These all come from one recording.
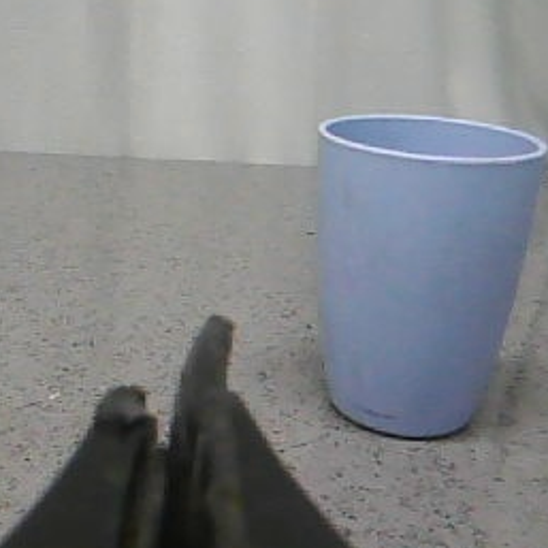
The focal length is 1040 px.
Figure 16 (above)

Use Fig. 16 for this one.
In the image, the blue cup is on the right.
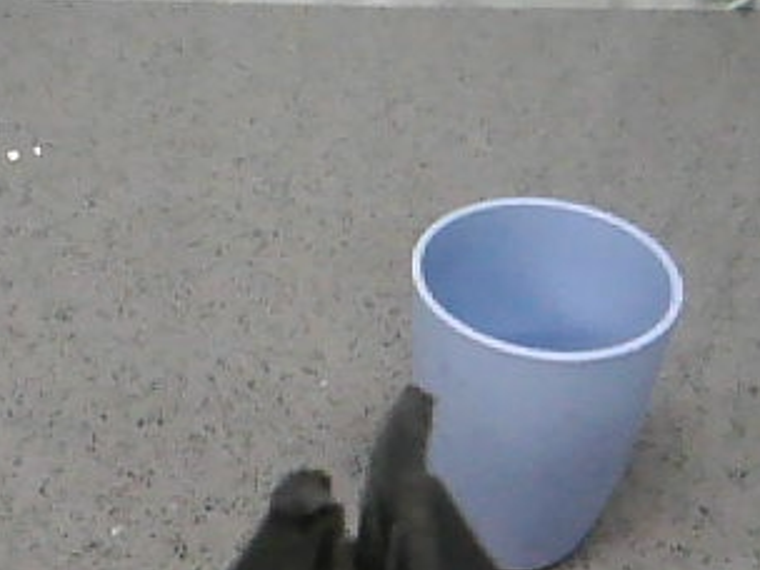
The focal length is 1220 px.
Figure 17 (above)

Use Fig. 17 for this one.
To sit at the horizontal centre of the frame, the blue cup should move left.
